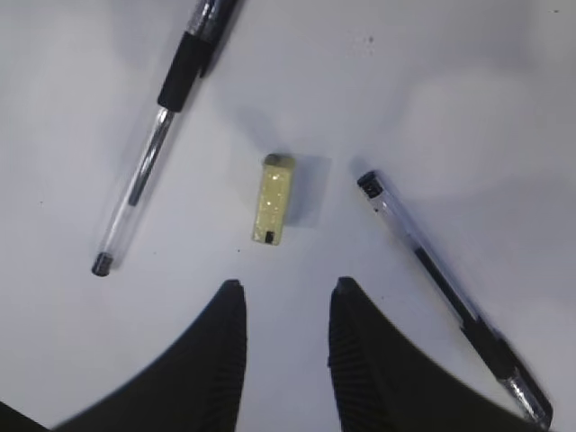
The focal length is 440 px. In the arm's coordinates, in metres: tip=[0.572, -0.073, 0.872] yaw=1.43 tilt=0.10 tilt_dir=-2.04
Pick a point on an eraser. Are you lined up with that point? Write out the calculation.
Eraser: at (272, 211)
Where the gripper would land: (298, 192)
Offset right in the picture: about -0.009 m
Offset up in the picture: about 0.000 m
Picture right, in the arm's axes = (cos(yaw), sin(yaw)) = (cos(1.43), sin(1.43)) = (0.140, 0.990)
Picture up, in the arm's axes = (-sin(yaw), cos(yaw)) = (-0.990, 0.140)
Move = offset right * picture right + offset up * picture up = -0.009 * (0.140, 0.990) + 0.000 * (-0.990, 0.140) = (-0.001, -0.009) m
Goal = tip + move = (0.572, -0.073) + (-0.001, -0.009) = (0.571, -0.082) m
Length of the move = sqrt((-0.001)^2 + (-0.009)^2) = 0.009 m
Lined up (within 0.02 m)? 0.009 < 0.02, so yes
